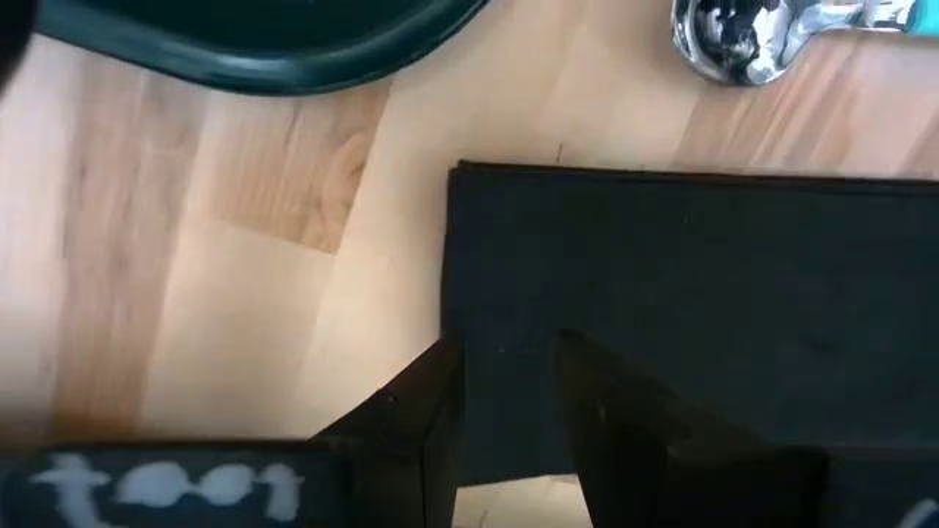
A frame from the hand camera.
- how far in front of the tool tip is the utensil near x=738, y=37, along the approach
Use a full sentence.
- In the pointing direction, the distance still to close between the jaws and the utensil near x=738, y=37 is 55 mm.
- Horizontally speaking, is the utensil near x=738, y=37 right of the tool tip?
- yep
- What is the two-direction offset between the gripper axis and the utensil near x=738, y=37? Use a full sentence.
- In the gripper's own frame, pointing the fingers straight at the utensil near x=738, y=37 calls for a shift of 67 mm right and 72 mm up.
